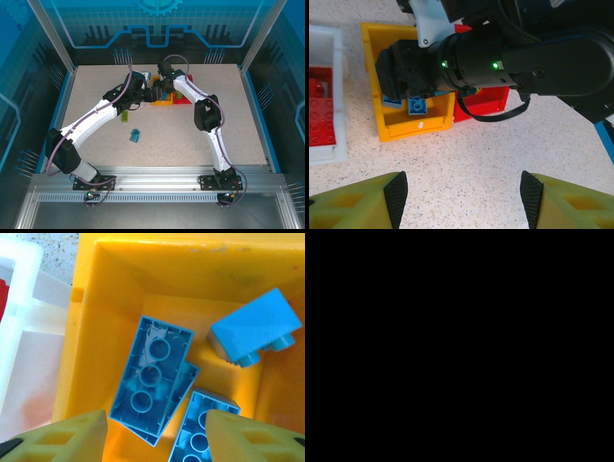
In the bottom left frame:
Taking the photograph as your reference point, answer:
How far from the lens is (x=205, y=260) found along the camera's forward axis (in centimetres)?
8.6

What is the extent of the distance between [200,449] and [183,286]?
108 mm

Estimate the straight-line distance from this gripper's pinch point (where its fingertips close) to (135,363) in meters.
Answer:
0.043

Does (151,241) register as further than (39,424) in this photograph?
No

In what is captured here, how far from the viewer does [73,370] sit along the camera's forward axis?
86mm

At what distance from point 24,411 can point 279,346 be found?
0.145m

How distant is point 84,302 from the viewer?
3.33 inches

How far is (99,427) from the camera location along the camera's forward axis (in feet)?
0.270

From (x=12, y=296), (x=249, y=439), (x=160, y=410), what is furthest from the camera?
(x=160, y=410)

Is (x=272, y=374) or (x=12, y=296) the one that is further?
(x=272, y=374)

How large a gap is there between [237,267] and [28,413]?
5.83 inches

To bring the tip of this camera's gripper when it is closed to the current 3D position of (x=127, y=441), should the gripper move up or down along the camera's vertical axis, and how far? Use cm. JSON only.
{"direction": "down", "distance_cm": 4.3}

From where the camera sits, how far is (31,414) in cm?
12.2

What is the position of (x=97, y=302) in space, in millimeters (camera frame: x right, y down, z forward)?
(-28, -24, 93)

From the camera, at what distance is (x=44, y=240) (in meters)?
0.185

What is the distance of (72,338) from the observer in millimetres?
86

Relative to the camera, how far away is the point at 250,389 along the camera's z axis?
0.446 feet

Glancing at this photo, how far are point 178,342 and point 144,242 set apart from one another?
0.060m

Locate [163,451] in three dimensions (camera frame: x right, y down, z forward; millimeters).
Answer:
(8, 82, 150)

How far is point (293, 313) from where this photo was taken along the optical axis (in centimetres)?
7.5

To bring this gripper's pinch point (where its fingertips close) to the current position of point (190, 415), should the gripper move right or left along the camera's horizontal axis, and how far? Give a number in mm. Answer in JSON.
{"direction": "right", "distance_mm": 25}

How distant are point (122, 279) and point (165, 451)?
0.435 ft

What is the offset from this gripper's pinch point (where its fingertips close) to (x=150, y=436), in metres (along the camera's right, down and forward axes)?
(-0.003, 0.024, 0.032)

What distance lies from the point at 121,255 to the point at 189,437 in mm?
120

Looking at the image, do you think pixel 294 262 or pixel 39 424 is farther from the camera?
pixel 39 424

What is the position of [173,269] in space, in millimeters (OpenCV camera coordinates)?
(11, -43, 100)

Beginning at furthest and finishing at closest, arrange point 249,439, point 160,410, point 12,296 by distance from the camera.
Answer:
point 160,410, point 12,296, point 249,439
